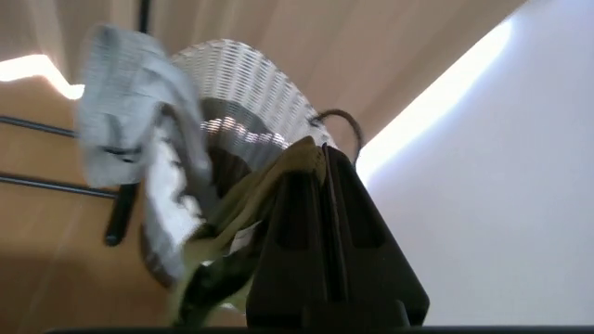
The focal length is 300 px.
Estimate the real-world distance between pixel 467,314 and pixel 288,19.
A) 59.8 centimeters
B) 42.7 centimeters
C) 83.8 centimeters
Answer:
C
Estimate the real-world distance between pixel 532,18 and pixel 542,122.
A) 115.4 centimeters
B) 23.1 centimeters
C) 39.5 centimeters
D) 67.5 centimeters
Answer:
B
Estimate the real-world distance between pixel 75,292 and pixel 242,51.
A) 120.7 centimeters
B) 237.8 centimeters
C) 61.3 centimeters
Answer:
C
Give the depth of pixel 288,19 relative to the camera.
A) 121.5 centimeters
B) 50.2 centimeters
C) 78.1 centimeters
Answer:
C
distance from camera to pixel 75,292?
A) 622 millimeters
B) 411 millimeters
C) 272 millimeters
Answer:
A
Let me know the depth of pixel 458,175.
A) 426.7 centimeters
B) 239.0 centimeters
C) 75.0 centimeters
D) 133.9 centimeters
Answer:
C
